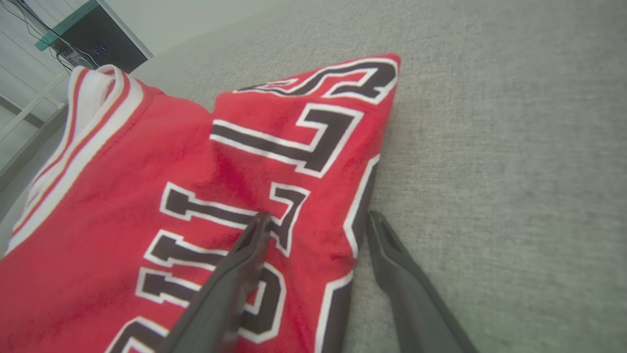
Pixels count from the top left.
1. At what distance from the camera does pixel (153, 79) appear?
The depth is 12.9 in.
